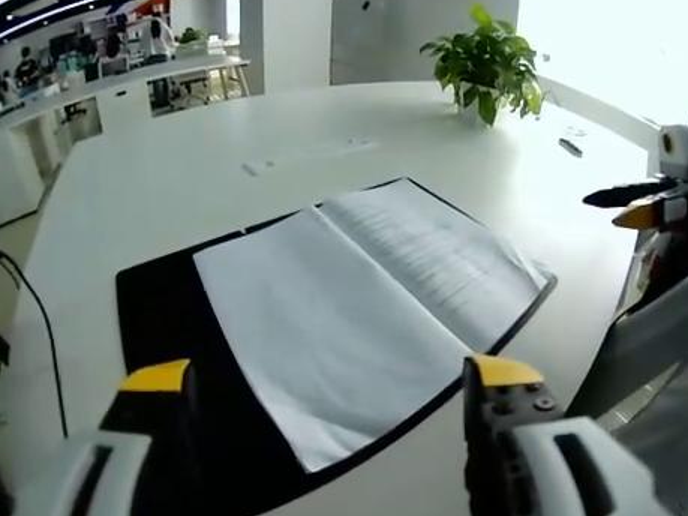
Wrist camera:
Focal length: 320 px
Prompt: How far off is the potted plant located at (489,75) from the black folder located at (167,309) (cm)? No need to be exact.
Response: 91

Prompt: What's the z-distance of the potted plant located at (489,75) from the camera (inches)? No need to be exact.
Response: 28

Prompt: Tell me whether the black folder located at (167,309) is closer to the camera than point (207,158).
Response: Yes.

